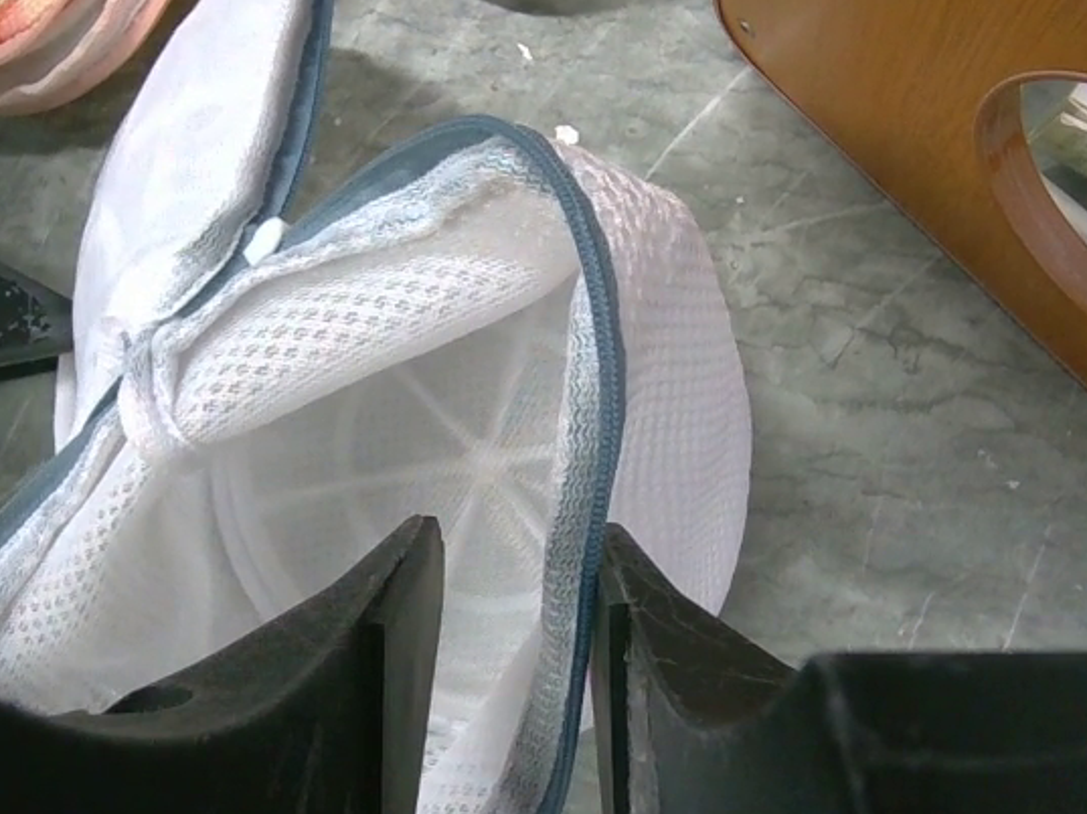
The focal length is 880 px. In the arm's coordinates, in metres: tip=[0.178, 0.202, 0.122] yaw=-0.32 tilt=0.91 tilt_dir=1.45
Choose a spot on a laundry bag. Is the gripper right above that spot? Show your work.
Laundry bag: at (377, 412)
Where the gripper would land: (626, 503)
Error right in the picture ~ -0.063 m
Error up in the picture ~ 0.027 m
Picture right, in the arm's axes = (cos(yaw), sin(yaw)) = (cos(-0.32), sin(-0.32)) = (0.949, -0.315)
Picture up, in the arm's axes = (-sin(yaw), cos(yaw)) = (0.315, 0.949)
Move = error right * picture right + error up * picture up = -0.063 * (0.949, -0.315) + 0.027 * (0.315, 0.949) = (-0.051, 0.045) m
Target = tip + move = (0.178, 0.202) + (-0.051, 0.045) = (0.127, 0.247) m
Length of the move = sqrt((-0.051)**2 + 0.045**2) = 0.068 m
Lined up (within 0.02 m)? 0.068 >= 0.02, so no
